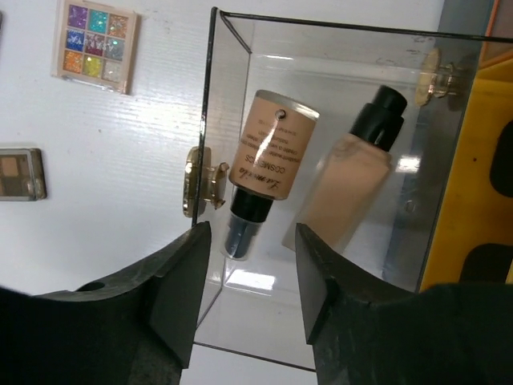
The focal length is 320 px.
Q1. Give me the depth of the makeup at column 280, row 123.
A1. 0.159 m

Q2. Give me the depth of the palette at column 94, row 32.
A2. 0.276 m

Q3. My fingers vs the makeup at column 280, row 123: how far apart, left to right?
A3. Right: 0.014 m

Q4. How far should the hand move laterally to line up with the palette at column 94, row 32?
A4. Left: 0.145 m

